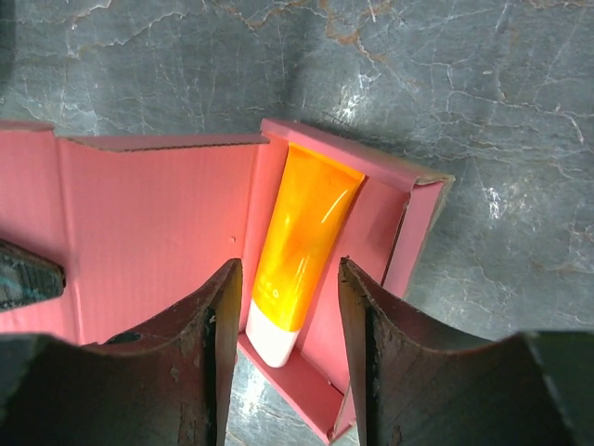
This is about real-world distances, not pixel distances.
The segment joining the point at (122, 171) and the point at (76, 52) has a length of 16.3 centimeters.
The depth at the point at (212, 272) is 17.4 centimeters.
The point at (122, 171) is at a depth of 12.4 centimeters.
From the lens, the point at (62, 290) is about 12.8 centimeters away.
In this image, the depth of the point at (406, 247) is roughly 13.8 centimeters.
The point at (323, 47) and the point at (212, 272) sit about 11.8 centimeters from each other.
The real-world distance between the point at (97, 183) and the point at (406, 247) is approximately 11.2 centimeters.
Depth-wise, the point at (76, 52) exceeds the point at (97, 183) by 11.0 centimeters.
